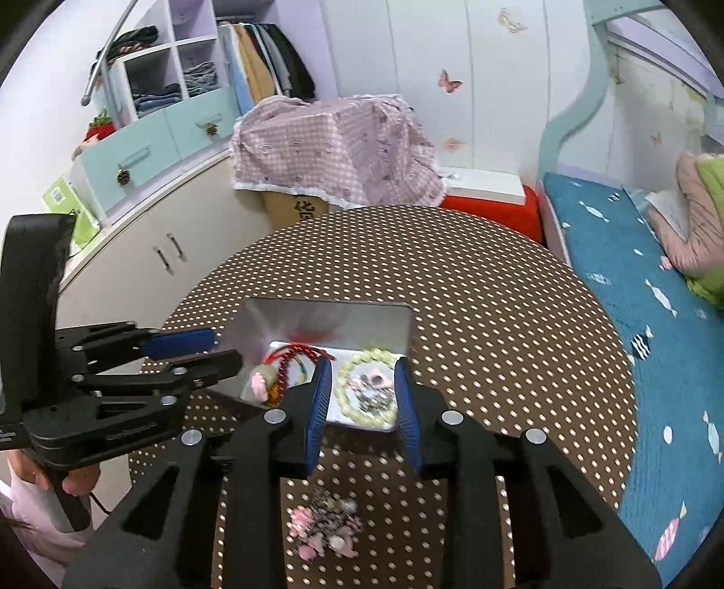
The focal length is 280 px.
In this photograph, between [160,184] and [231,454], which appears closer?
[231,454]

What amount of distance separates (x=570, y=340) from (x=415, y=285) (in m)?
0.180

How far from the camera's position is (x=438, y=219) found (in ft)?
1.310

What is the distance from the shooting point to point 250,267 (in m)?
0.386

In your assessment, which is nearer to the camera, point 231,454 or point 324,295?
point 231,454

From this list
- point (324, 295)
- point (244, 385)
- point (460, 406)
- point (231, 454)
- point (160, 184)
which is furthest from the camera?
point (160, 184)

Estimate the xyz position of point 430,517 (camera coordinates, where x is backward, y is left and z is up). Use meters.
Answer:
(-0.142, -0.047, -0.151)

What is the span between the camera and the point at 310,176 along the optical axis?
0.950m

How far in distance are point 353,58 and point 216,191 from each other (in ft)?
3.339

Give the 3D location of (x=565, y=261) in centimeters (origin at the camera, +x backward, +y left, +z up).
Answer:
(-73.5, -67.2, 11.3)

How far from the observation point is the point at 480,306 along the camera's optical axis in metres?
0.269

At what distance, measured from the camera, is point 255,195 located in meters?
1.107

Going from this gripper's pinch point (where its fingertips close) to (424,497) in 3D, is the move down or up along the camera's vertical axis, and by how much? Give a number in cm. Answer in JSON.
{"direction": "down", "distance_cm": 10.4}

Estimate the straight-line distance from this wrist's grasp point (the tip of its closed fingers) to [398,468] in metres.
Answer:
0.102

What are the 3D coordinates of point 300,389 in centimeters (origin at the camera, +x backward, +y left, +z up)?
(-9.5, 2.2, -3.3)

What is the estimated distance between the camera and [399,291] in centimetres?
30.4

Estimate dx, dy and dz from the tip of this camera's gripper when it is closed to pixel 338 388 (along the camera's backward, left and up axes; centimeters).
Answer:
(-9.4, 2.0, -4.1)

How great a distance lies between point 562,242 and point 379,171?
0.793m

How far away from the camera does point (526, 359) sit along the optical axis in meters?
0.215

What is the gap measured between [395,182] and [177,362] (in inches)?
48.97

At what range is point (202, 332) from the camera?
17.8 cm

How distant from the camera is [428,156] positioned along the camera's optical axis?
3.828 feet

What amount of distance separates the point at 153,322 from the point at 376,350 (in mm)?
900

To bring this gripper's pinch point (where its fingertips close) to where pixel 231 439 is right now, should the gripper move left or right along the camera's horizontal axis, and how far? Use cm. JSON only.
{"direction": "left", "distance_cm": 3.6}

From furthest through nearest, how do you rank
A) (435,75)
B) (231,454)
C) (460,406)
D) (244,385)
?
(435,75), (244,385), (460,406), (231,454)

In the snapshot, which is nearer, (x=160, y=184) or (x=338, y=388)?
(x=338, y=388)

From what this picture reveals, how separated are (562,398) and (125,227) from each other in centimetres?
105.4
